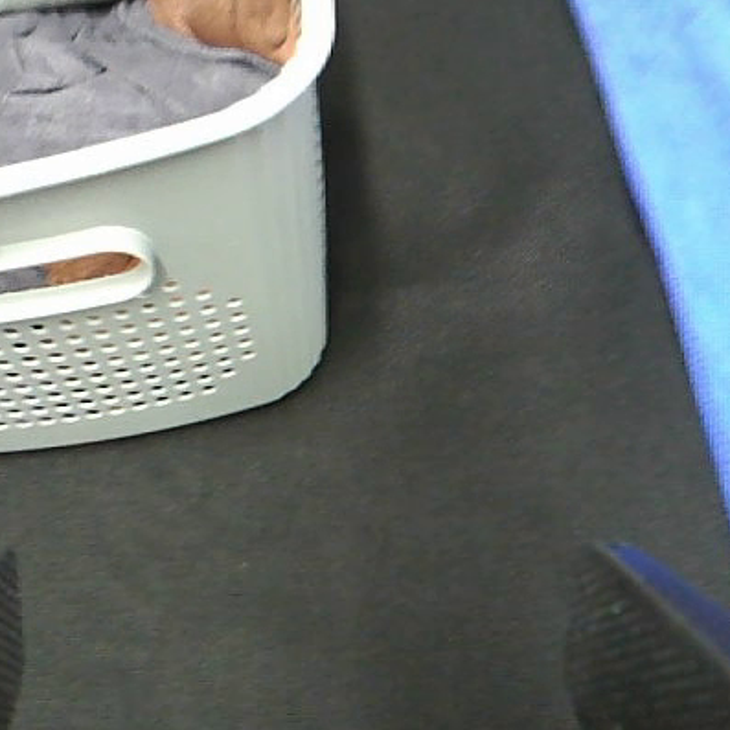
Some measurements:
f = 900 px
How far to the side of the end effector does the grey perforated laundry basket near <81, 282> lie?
left 7.2 centimetres
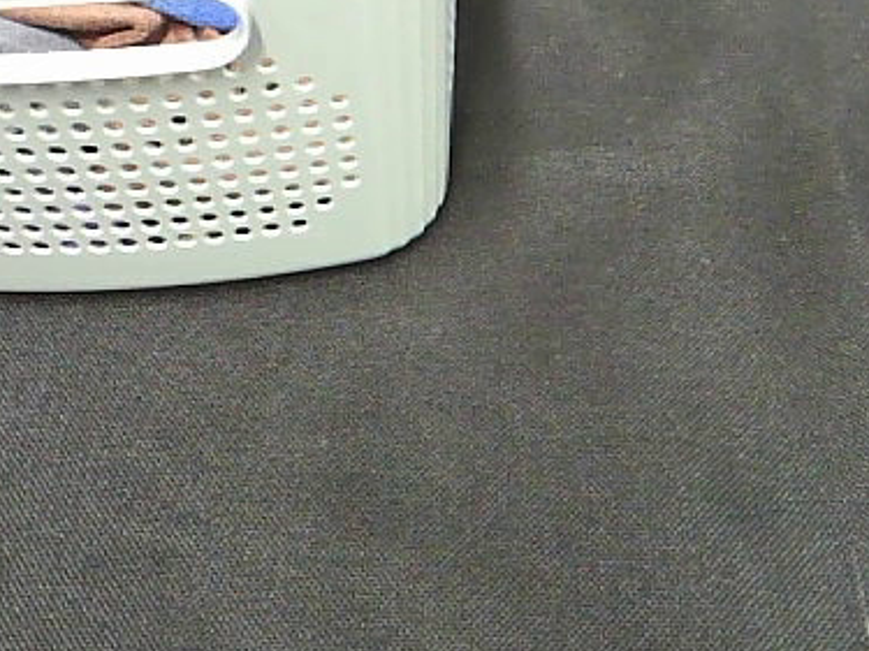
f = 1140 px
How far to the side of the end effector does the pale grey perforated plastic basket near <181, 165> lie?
left 8.6 centimetres
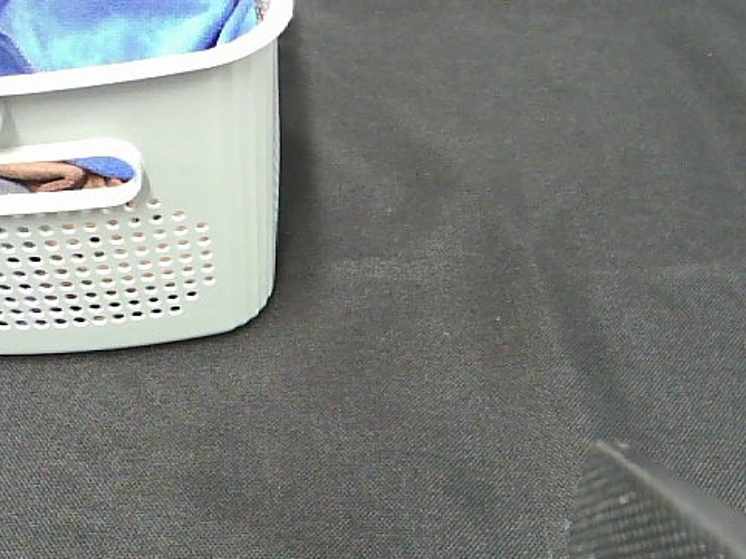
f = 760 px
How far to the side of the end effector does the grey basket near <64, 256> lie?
left 9.8 centimetres
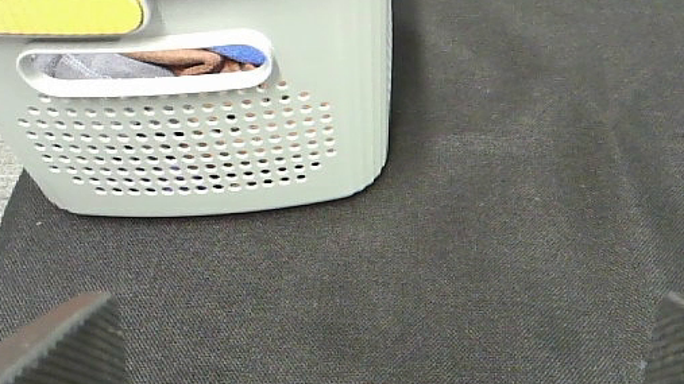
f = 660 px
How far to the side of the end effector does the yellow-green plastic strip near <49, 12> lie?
left 14.4 centimetres
